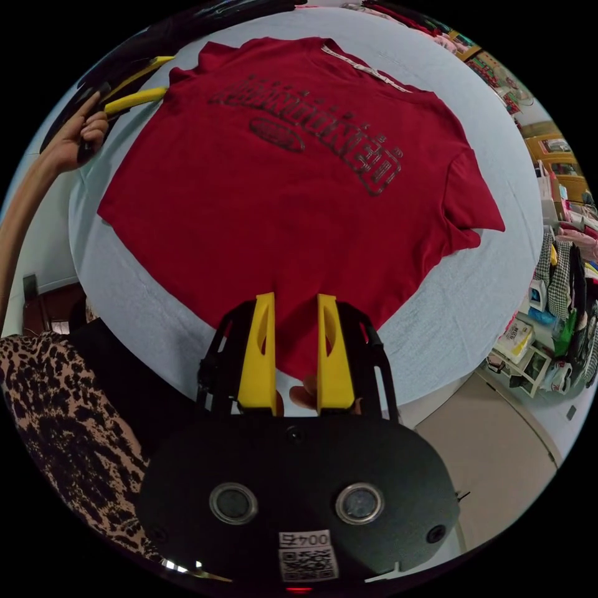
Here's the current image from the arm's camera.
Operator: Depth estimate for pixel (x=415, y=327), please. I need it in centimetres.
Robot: 28.3
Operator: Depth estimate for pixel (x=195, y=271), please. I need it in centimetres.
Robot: 25.5
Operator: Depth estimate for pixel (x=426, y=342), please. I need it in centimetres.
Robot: 29.4
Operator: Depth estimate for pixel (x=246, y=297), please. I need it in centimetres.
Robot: 26.5
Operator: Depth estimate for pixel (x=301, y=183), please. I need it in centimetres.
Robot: 21.6
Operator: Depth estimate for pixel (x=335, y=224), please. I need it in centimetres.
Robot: 23.2
